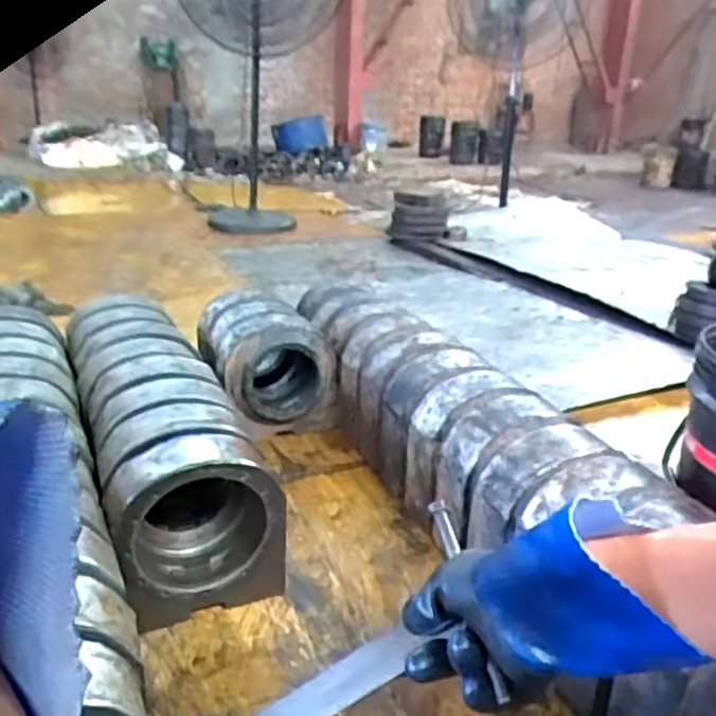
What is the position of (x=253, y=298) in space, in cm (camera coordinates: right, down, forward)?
(-23.8, -13.6, 163.0)

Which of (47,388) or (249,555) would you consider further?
(47,388)

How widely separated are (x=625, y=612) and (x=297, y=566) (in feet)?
2.508

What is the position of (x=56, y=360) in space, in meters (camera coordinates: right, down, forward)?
(-0.542, 0.005, 1.287)

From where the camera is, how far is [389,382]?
4.225 feet

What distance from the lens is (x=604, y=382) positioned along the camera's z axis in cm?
182.7

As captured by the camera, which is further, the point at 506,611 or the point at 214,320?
the point at 214,320

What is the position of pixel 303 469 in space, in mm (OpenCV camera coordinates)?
(-106, 217, 1390)

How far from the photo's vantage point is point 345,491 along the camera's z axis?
1304mm

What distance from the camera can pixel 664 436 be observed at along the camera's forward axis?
162.9cm

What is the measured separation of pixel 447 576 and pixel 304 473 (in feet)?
3.009

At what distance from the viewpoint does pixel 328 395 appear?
1.570m

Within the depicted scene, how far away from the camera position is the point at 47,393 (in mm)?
1124

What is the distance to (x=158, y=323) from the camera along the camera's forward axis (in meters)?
1.441

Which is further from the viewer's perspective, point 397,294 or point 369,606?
point 397,294

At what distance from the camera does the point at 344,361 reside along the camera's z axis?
1496 mm

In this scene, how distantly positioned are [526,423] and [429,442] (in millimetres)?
163

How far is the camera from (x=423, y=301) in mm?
2791

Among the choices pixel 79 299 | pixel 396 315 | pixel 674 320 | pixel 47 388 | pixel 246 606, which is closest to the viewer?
pixel 246 606

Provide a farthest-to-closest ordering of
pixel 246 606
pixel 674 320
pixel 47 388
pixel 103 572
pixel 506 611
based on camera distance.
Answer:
pixel 674 320 > pixel 47 388 > pixel 246 606 > pixel 103 572 > pixel 506 611

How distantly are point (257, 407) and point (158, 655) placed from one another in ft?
1.964

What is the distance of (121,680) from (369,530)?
61.6 centimetres

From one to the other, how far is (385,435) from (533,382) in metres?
0.741
